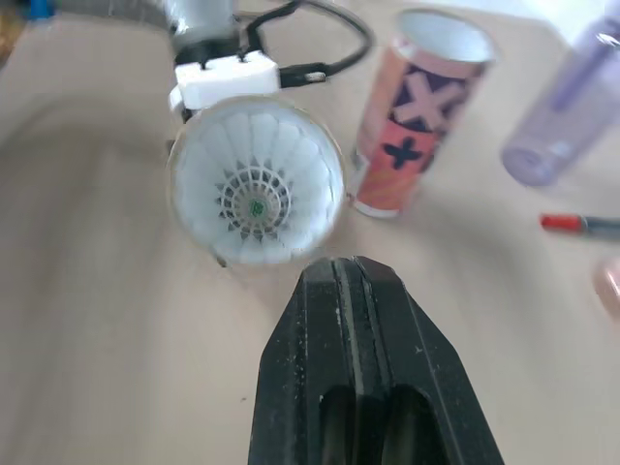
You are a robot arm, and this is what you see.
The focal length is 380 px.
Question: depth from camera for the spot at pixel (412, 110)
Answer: around 25 cm

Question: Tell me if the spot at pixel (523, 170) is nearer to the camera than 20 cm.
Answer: no

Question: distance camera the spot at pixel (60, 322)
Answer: around 24 cm

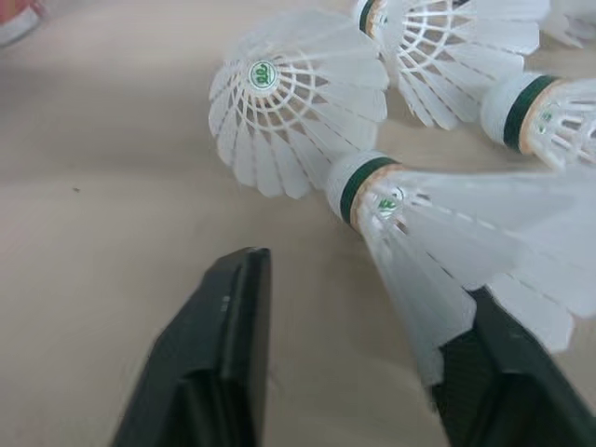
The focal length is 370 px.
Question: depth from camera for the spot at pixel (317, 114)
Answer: around 15 cm

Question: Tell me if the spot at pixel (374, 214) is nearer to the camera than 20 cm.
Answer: yes

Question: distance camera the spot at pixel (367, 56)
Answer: around 14 cm

